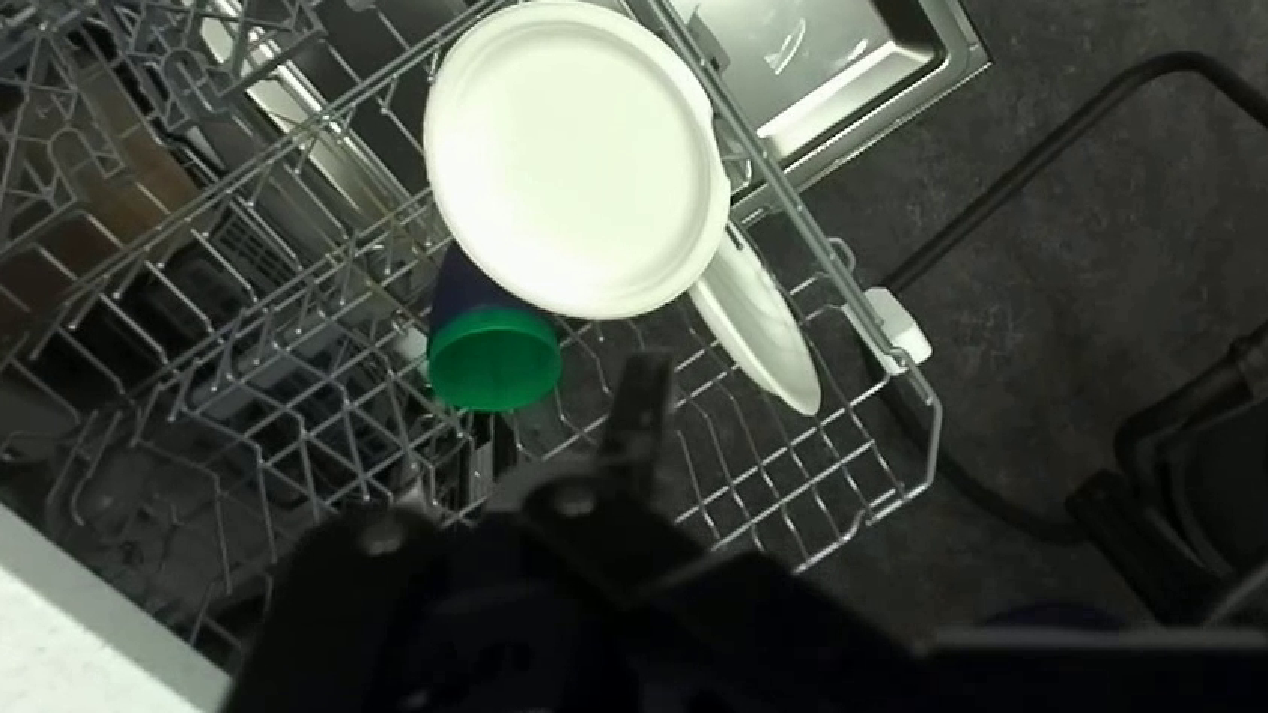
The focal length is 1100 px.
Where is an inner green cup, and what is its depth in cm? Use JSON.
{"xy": [495, 349], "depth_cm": 67.0}
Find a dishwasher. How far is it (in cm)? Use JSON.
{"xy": [115, 236], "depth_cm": 67.6}
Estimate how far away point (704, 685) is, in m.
0.090
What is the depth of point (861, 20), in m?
1.096
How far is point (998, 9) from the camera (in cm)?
136.1
